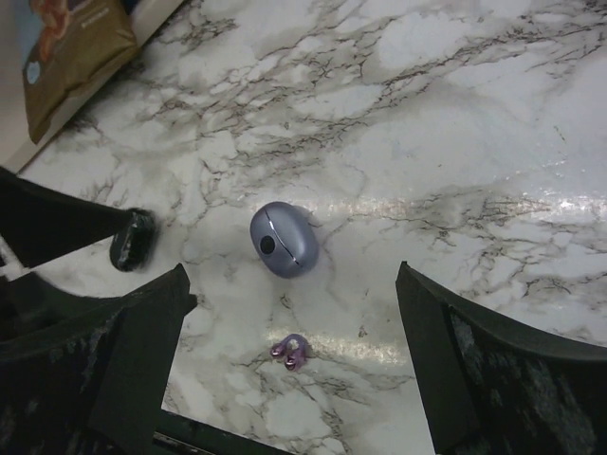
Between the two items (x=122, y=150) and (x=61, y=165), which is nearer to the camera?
(x=122, y=150)

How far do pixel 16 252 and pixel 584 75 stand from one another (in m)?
0.382

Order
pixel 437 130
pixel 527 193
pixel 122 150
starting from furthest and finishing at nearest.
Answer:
pixel 122 150
pixel 437 130
pixel 527 193

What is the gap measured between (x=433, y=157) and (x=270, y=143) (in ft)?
0.456

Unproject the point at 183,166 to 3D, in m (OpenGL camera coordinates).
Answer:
(-0.122, 0.063, -0.369)

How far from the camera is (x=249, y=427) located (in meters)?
0.321

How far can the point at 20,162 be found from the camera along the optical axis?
464 mm

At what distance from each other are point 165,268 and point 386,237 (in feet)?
0.732

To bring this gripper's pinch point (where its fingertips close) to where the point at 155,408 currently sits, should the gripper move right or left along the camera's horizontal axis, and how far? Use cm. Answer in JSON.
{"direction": "left", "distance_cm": 4.2}

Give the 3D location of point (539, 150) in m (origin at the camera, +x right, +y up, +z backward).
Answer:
(0.153, 0.052, -0.242)

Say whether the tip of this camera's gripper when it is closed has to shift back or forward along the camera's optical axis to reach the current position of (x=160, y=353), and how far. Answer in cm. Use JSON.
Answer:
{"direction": "back", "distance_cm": 2.8}

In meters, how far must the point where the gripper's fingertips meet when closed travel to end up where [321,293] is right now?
0.156

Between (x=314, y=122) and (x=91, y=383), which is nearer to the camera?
(x=91, y=383)

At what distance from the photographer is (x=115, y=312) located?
3.88 inches

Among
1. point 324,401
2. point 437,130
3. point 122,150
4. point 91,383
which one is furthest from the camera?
point 122,150

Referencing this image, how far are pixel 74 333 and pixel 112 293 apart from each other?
0.357 m

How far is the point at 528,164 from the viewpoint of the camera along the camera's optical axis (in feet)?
0.801

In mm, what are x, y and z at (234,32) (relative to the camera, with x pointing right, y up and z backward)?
(-68, 188, -352)

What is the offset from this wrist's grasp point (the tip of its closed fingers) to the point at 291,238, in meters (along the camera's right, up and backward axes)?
(-0.005, 0.013, -0.135)

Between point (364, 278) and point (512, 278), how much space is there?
0.101 metres

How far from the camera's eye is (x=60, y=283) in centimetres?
44.1

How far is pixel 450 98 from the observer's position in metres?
0.267

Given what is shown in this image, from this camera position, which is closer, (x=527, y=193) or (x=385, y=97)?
(x=527, y=193)

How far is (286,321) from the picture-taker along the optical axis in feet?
1.023

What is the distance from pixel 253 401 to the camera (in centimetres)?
32.1

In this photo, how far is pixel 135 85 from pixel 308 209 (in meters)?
0.255

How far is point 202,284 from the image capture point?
35.1 cm
